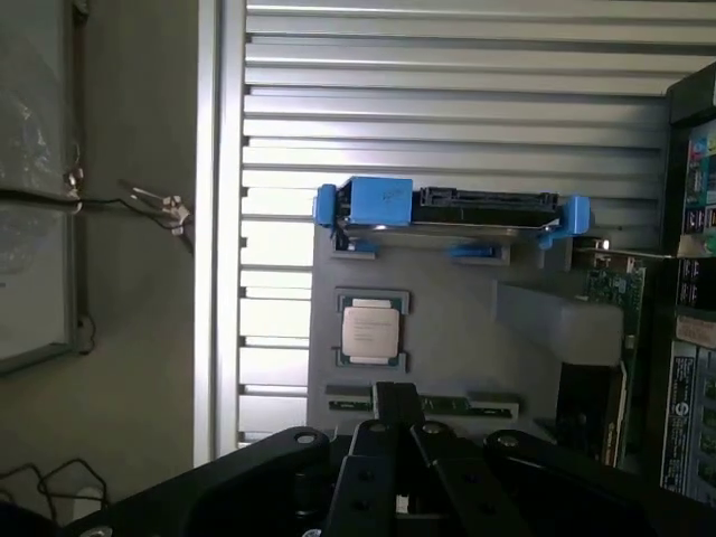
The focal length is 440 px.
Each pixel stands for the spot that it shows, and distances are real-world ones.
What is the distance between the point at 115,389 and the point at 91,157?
2.070 ft

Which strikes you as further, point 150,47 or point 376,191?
point 150,47

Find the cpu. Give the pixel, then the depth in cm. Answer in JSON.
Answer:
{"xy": [370, 332], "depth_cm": 33.0}

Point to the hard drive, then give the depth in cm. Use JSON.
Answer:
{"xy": [448, 213], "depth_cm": 19.3}

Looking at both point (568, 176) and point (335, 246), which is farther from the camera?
point (568, 176)

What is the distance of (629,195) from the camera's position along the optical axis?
0.342 meters

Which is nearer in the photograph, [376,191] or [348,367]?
[376,191]

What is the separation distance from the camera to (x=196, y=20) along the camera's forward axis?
3.719ft

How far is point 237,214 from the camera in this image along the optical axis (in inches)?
13.78

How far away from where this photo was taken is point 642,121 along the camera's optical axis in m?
0.339

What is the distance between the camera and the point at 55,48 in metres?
1.044

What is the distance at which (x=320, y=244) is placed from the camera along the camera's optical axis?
34.3 cm

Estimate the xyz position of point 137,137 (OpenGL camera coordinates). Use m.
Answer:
(-0.575, 0.358, -1.142)

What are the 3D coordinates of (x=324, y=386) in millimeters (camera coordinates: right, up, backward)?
(-25, -88, -346)

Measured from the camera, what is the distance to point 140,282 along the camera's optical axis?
1183 mm

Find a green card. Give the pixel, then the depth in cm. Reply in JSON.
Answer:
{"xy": [610, 285], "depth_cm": 28.8}

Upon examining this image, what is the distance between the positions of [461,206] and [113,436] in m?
1.343

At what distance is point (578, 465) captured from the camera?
0.312 ft

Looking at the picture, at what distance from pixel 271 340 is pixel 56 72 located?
1.090m

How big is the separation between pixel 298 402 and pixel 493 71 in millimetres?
304
